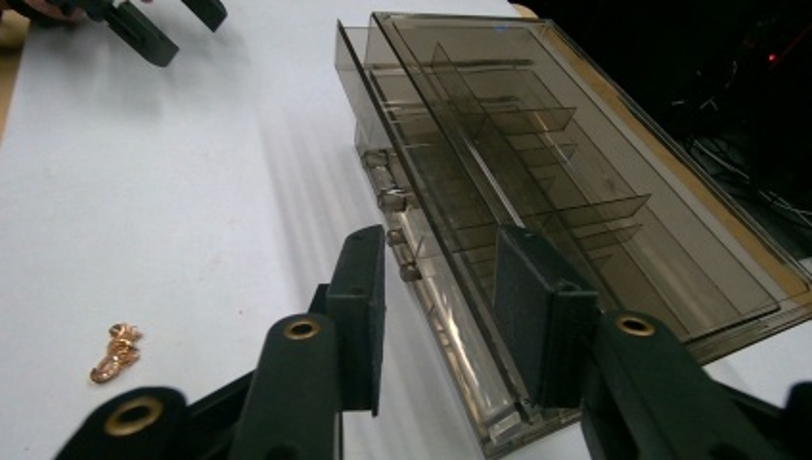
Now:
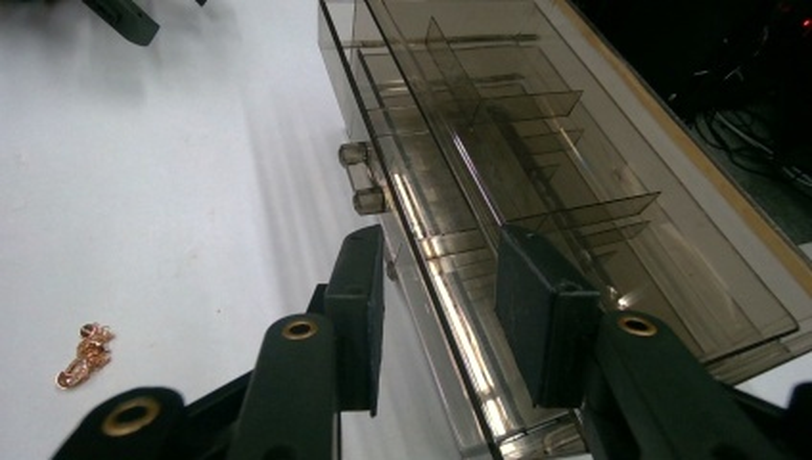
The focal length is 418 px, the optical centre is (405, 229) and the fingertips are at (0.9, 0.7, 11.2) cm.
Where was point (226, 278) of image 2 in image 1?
[247, 282]
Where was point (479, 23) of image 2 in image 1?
[481, 48]
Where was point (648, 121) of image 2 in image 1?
[635, 137]
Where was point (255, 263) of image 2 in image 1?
[273, 268]
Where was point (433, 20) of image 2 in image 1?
[439, 45]
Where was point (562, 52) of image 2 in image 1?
[555, 75]
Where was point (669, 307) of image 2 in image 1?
[662, 303]
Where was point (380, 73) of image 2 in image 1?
[393, 91]
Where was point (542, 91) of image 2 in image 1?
[539, 107]
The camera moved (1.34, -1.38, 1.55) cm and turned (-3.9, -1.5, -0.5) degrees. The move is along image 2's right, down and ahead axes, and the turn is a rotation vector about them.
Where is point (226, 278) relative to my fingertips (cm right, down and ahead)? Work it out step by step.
In image 1: (247, 282)
Lens distortion: small
Corrected for the turn = (247, 282) rotated by (3.9, 1.5, 0.5) degrees = (260, 252)
Parallax in x = 260 - 226 = 34 px
Pixels from centre = 260 - 405 = -145 px
Depth = (focal length * move right - pixels from centre * move ahead) / parallax = (418 * 1.34 - (-145) * 1.55) / 34 = (560.12 - (-224.75)) / 34 = 784.87 / 34 = 23.1 cm
Right of the camera = (x - centre x) * depth / focal length = (226 - 405) * 23.1 / 418 = -9.9 cm
Down from the camera = (y - centre y) * depth / focal length = (278 - 229) * 23.1 / 418 = 2.7 cm
From the fingertips = (right, down, depth) - fingertips = (-9.9, 2.7, 23.1) - (0.9, 0.7, 11.2) = (-10.8, 2.0, 11.9) cm
Between the fingers? no
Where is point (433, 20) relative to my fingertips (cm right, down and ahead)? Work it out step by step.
In image 1: (439, 45)
Lens distortion: small
Corrected for the turn = (439, 45) rotated by (3.9, 1.5, 0.5) degrees = (453, 10)
Parallax in x = 453 - 433 = 20 px
Pixels from centre = 453 - 405 = 48 px
Depth = (focal length * move right - pixels from centre * move ahead) / parallax = (418 * 1.34 - 48 * 1.55) / 20 = (560.12 - 74.4) / 20 = 485.72 / 20 = 24.3 cm
Right of the camera ≈ 1.7 cm
Down from the camera ≈ -12.3 cm
From the fingertips = (right, down, depth) - fingertips = (1.7, -12.3, 24.3) - (0.9, 0.7, 11.2) = (0.8, -13.0, 13.1) cm
Between the fingers? no
